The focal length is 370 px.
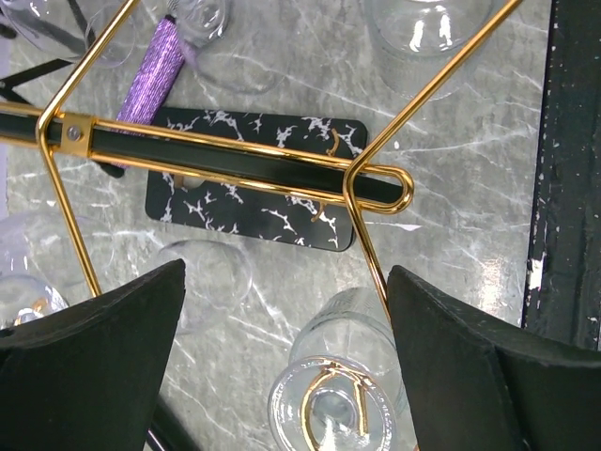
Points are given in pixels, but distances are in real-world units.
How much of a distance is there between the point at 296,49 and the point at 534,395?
43.0 centimetres

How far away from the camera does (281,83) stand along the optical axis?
42.4 centimetres

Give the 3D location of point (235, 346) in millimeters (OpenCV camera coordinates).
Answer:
(-79, 146, 452)

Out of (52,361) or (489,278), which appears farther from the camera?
(489,278)

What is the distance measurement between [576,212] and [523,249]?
5.6 centimetres

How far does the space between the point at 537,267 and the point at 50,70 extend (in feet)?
1.880

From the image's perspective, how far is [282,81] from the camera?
424mm

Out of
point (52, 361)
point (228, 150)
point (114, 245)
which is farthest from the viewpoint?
point (114, 245)

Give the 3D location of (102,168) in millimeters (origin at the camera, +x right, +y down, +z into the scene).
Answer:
(-252, -76, 468)

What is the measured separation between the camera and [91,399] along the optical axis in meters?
0.084

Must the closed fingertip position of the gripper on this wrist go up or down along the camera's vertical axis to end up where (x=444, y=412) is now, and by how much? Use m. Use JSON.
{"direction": "down", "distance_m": 0.027}

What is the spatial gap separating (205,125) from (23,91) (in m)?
0.324

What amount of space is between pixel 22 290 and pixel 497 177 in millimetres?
661

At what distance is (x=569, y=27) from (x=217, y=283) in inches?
17.81

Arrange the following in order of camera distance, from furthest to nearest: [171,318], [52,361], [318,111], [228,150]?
[318,111] > [228,150] > [171,318] > [52,361]

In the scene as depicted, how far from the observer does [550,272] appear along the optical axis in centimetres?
35.3

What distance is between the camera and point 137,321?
106 millimetres

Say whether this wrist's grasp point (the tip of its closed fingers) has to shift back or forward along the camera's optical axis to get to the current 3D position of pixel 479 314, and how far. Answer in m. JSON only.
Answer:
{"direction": "back", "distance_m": 0.057}

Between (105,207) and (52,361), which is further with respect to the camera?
(105,207)

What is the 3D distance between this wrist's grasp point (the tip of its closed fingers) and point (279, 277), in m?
0.287

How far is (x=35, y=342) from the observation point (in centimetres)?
6.9

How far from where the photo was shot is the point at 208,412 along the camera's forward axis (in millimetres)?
466

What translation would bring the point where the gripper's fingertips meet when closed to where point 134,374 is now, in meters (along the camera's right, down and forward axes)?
(-0.041, 0.024, -0.044)

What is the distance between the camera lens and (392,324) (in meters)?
0.137

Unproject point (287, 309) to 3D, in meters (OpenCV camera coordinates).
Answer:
(-0.013, 0.096, 0.431)

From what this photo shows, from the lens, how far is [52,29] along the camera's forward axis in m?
0.427

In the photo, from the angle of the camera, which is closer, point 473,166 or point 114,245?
point 473,166
